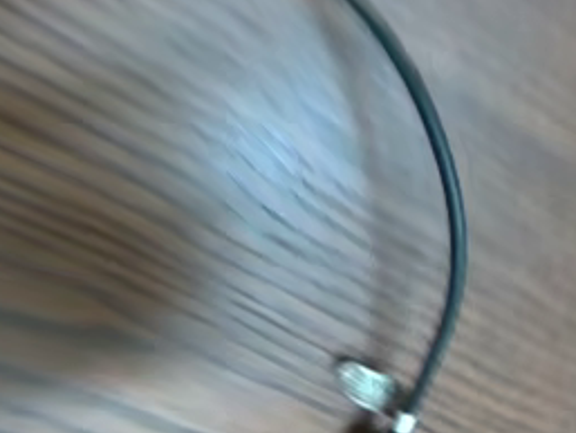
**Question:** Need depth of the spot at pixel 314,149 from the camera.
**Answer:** Somewhere near 17.5cm.

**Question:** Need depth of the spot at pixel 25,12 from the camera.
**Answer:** Somewhere near 14.8cm.

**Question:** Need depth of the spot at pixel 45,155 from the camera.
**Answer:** Somewhere near 15.4cm.

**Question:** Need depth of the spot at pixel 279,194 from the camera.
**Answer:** Somewhere near 17.4cm.

